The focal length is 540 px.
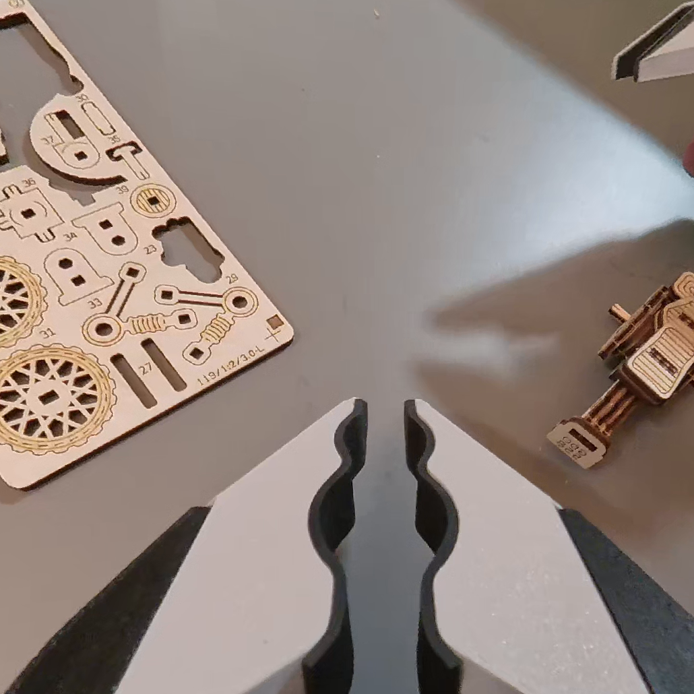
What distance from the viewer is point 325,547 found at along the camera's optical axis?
84 millimetres

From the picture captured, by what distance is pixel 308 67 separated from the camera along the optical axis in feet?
0.826

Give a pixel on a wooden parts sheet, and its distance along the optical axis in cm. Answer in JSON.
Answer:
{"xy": [13, 245], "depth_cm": 18.4}

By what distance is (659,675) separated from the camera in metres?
0.057

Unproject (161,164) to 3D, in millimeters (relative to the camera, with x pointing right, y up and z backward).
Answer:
(-62, 58, -213)

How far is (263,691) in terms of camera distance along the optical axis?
0.059 m

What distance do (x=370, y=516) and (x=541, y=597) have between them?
0.089 metres

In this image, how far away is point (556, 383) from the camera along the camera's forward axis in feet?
0.621

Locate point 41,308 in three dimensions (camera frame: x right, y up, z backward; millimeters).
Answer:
(-88, 7, -174)

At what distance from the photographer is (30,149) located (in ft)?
0.681

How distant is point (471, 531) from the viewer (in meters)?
0.084

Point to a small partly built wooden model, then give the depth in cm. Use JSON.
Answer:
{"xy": [649, 364], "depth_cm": 14.8}

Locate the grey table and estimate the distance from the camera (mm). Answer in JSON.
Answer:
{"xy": [376, 127], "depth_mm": 241}

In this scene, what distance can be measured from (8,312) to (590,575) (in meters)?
0.170

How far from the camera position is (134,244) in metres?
0.191
